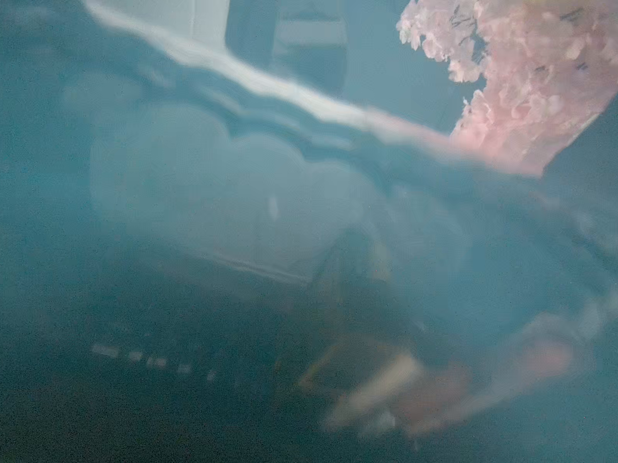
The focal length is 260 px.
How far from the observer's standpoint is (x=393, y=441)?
0.352 ft

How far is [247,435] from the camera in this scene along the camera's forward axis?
63 mm

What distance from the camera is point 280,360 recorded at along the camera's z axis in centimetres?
10.2

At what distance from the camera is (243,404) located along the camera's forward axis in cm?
9.4

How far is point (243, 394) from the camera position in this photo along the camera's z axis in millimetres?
95

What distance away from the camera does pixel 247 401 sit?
94 millimetres
